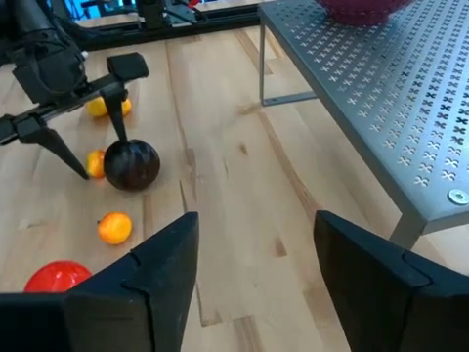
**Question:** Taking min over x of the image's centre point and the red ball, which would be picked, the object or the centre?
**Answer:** the object

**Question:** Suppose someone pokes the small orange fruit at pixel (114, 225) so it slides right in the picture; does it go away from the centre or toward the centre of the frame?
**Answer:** toward the centre

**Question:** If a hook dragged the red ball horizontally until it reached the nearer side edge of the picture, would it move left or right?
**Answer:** left

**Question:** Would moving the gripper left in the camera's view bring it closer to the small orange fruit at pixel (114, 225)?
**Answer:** yes

